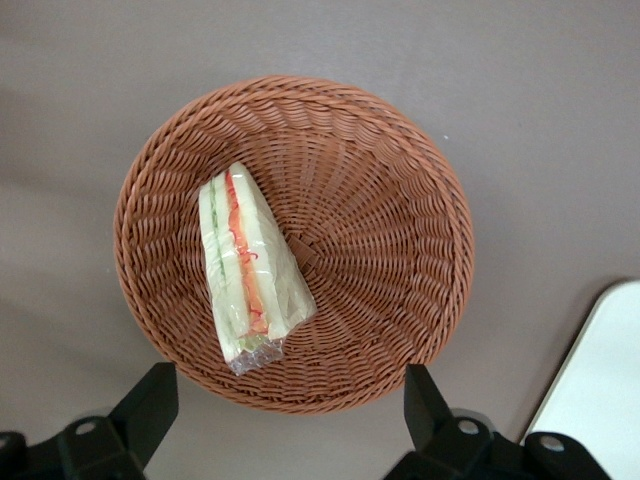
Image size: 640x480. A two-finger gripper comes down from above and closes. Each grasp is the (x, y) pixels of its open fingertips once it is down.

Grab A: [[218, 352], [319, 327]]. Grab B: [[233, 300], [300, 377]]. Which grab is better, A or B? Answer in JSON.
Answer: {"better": "A", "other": "slips"}

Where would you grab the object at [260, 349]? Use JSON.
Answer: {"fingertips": [[195, 325], [306, 280]]}

